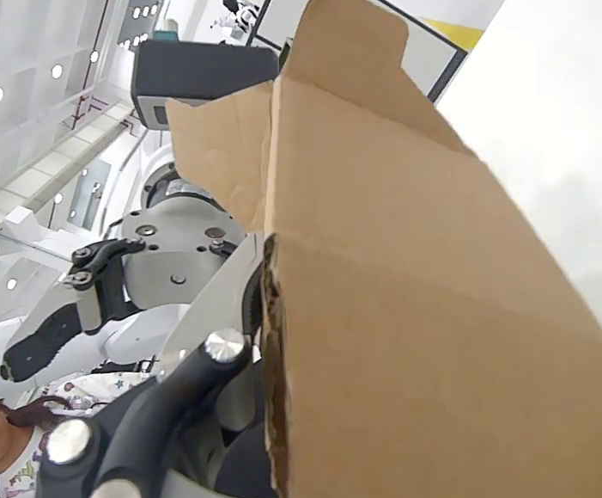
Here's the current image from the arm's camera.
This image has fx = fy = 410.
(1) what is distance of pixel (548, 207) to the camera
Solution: Approx. 31.8 cm.
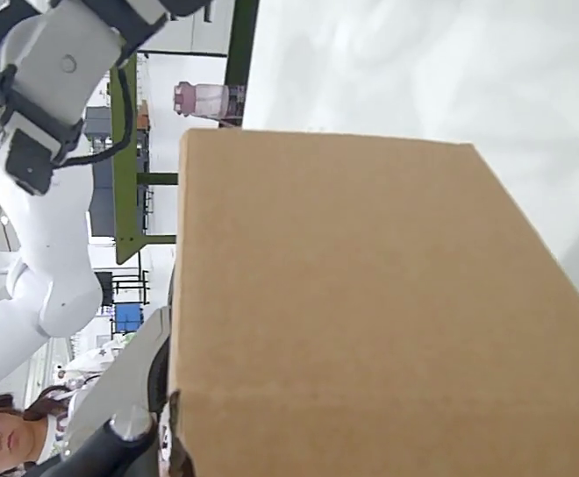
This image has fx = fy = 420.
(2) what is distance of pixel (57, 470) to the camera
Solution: Approx. 6.1 cm.
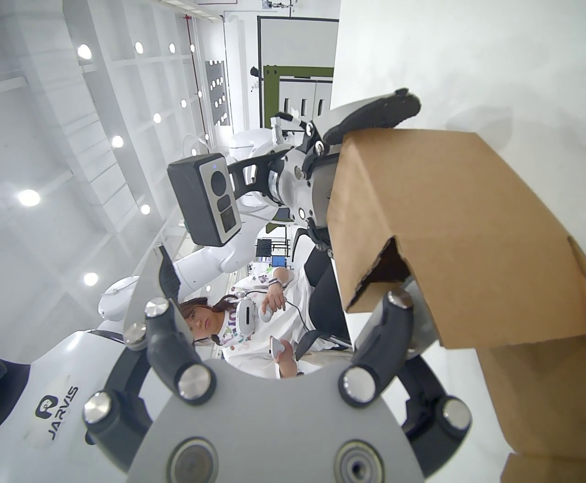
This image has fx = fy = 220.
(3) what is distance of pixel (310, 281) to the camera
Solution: Approx. 92.0 cm.
